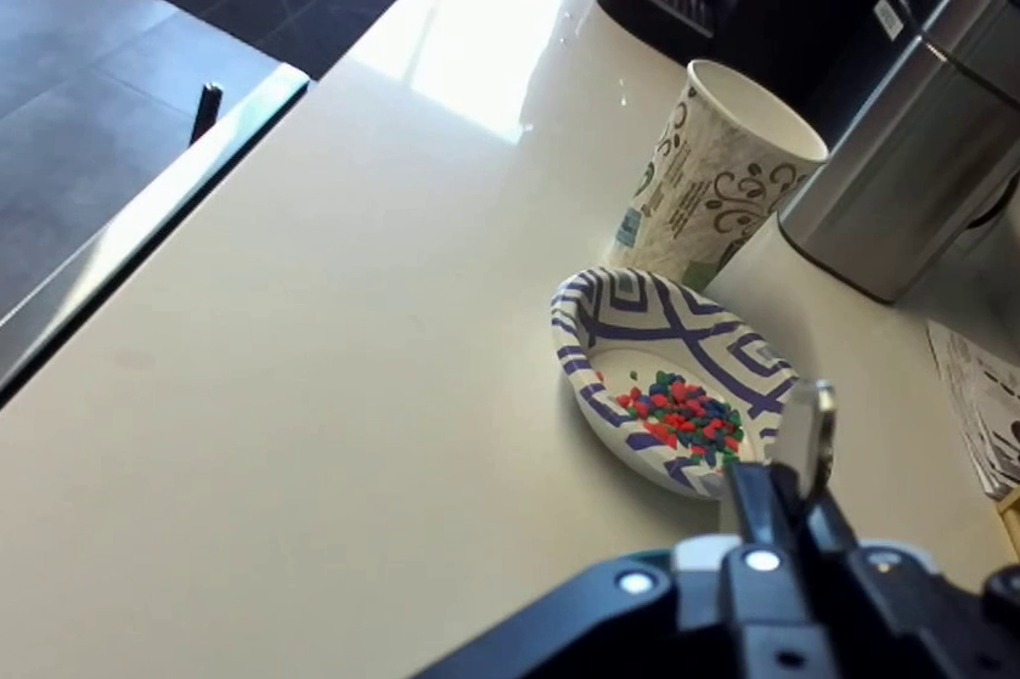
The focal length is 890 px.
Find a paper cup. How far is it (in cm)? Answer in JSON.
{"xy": [737, 153], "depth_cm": 44.3}
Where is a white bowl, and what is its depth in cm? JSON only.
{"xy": [634, 326], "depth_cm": 45.2}
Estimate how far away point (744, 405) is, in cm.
46.0
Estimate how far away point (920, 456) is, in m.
0.555
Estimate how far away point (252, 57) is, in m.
2.129
